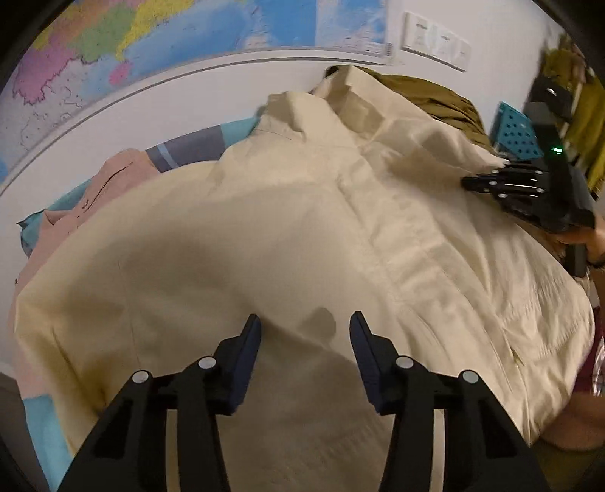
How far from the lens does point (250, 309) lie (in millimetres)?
135

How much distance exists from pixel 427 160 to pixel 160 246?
0.935ft

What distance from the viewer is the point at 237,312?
133 millimetres

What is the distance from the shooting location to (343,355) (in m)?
0.123

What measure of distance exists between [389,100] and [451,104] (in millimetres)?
202

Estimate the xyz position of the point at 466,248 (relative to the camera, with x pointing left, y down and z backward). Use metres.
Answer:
(-0.163, -0.012, -0.191)

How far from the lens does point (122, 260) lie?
14.0cm

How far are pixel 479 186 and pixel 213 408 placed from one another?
310mm

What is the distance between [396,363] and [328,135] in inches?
9.73

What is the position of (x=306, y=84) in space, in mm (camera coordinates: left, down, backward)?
(-6, -269, -284)

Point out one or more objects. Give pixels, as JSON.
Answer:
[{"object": "map", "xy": [151, 38]}, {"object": "pink garment", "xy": [98, 197]}, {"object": "large cream shirt", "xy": [302, 235]}]

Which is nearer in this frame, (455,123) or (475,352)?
(475,352)

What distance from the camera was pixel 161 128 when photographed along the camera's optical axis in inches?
9.57

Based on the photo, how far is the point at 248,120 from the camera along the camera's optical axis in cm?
28.9

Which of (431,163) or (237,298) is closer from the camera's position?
(237,298)

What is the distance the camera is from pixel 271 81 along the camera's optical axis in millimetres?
262

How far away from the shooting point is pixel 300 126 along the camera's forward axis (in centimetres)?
22.6

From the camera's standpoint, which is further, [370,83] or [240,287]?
[370,83]
